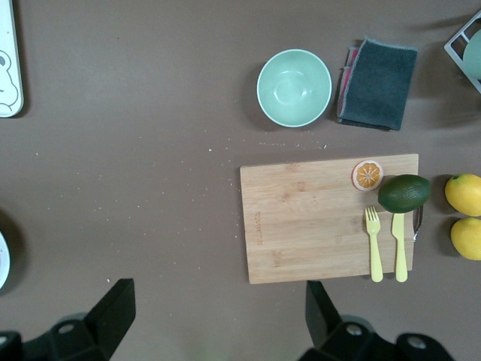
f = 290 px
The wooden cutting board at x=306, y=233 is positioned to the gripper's right.
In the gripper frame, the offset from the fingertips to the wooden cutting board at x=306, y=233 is 0.137 m to the right, 0.085 m down and 0.387 m forward.
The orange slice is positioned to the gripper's right.
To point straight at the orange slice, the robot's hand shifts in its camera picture up.
